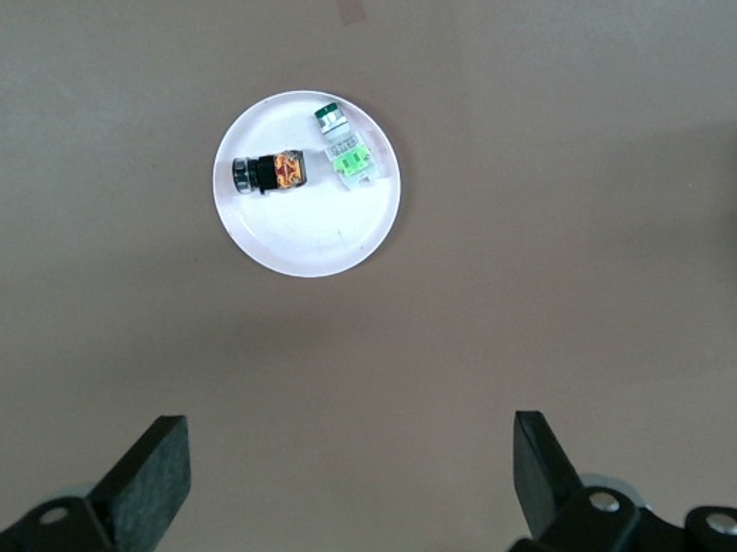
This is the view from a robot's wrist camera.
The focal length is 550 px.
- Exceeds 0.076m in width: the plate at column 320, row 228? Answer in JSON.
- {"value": true}
